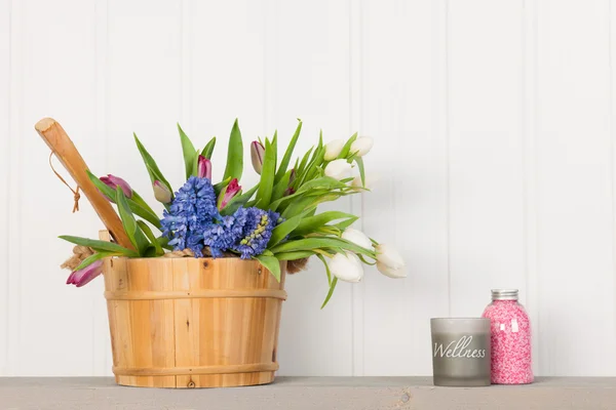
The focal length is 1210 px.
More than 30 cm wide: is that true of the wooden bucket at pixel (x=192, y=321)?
No
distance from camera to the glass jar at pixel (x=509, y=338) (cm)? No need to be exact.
161
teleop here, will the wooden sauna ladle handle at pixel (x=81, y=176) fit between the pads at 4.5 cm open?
Yes
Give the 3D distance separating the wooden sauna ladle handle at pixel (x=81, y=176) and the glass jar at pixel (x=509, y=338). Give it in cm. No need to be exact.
61
